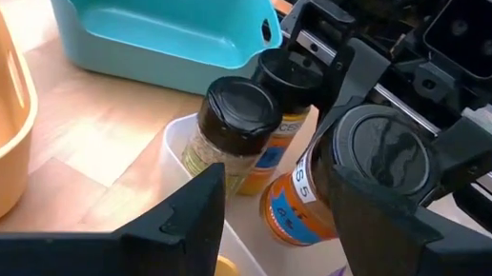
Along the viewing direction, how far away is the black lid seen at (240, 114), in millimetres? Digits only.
161

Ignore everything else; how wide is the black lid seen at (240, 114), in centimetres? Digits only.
4.1

